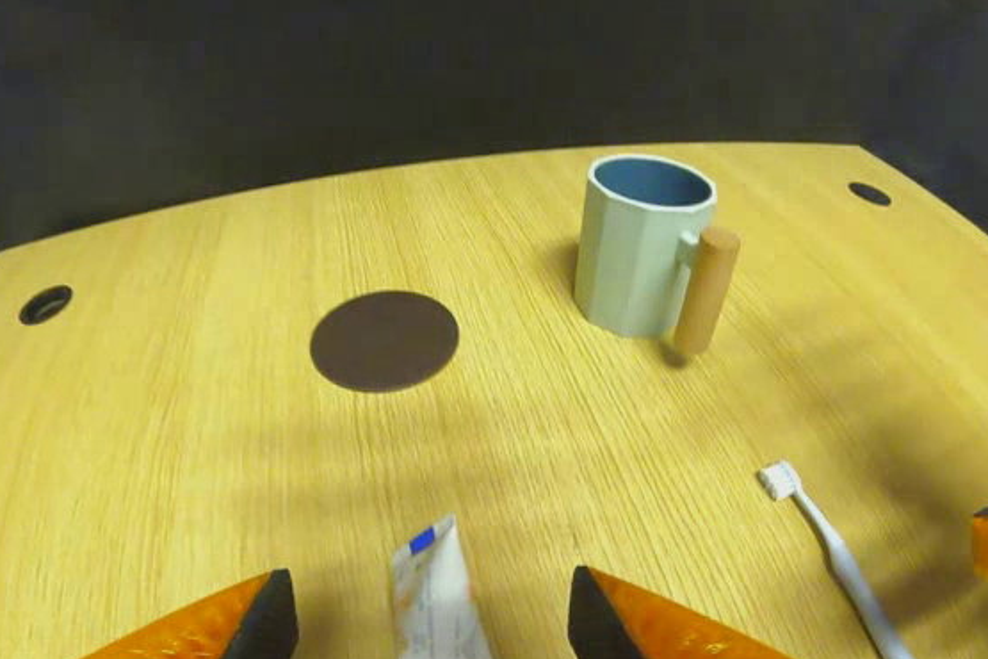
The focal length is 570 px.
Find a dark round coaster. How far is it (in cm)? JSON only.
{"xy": [381, 346], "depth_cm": 31.5}
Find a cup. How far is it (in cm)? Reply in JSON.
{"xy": [650, 257], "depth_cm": 25.9}
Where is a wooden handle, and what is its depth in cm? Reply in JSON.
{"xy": [721, 244], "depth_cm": 22.5}
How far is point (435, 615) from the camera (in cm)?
19.0
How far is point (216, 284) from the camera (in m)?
0.377
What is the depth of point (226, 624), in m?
0.114
